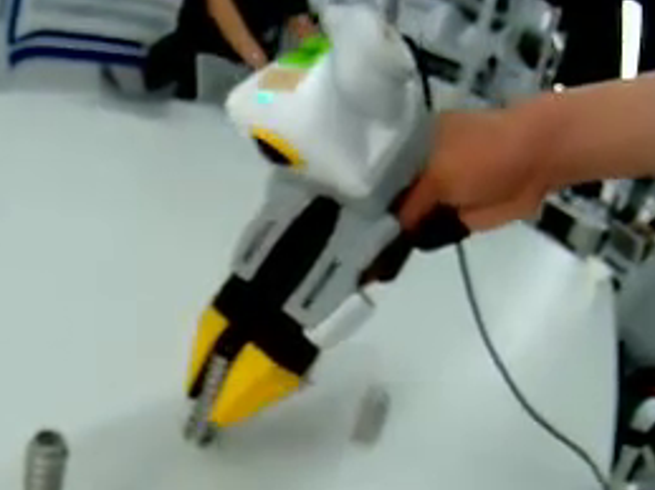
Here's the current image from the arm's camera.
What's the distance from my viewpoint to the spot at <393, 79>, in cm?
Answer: 20.7 cm.
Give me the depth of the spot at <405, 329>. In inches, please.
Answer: 20.8 in.
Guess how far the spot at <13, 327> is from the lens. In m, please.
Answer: 0.294 m.
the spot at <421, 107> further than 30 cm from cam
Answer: No.
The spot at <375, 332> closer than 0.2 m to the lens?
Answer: No.
